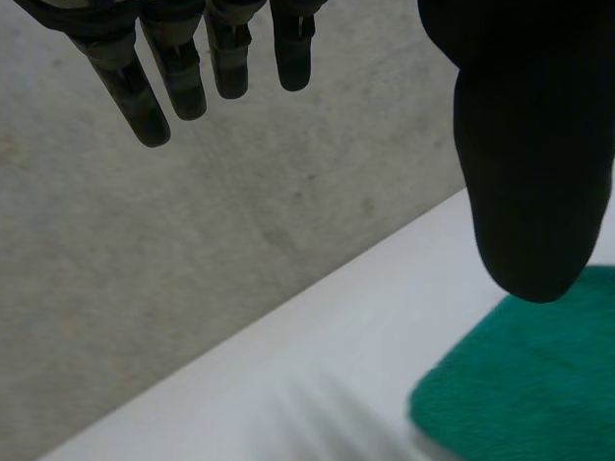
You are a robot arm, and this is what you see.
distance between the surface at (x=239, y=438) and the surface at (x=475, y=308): 25 cm
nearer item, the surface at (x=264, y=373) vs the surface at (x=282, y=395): The surface at (x=282, y=395)
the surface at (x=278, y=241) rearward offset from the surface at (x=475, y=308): 30 cm
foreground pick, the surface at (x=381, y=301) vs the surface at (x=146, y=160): The surface at (x=381, y=301)
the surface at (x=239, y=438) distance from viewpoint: 35 cm
